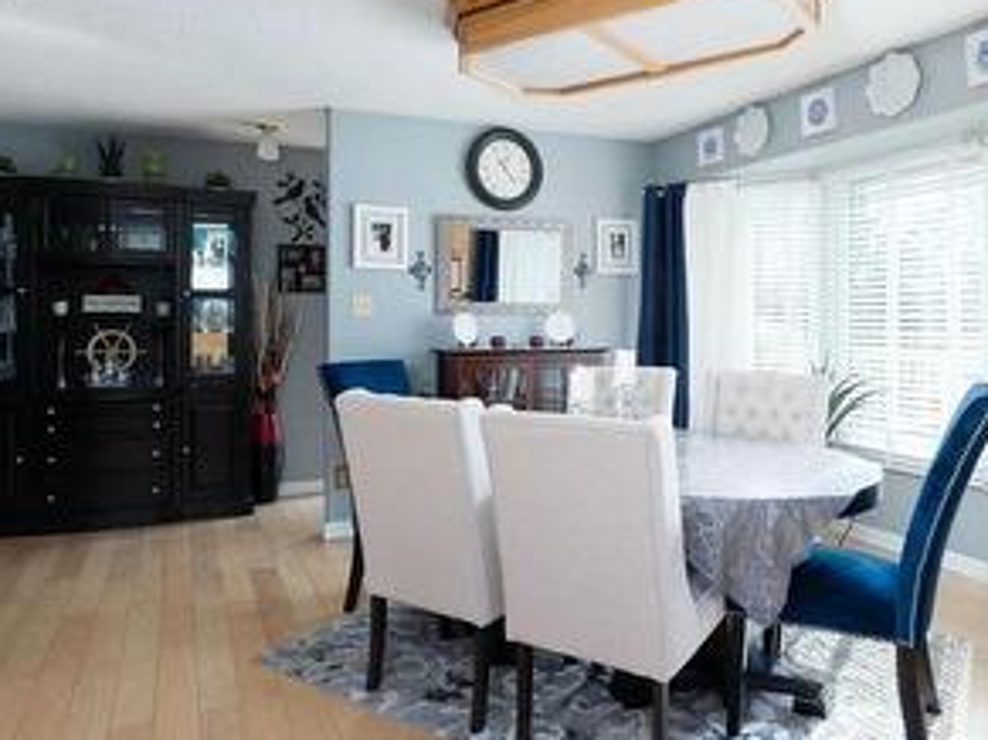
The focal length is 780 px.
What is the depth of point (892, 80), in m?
3.324
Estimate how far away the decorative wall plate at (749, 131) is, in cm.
417.6
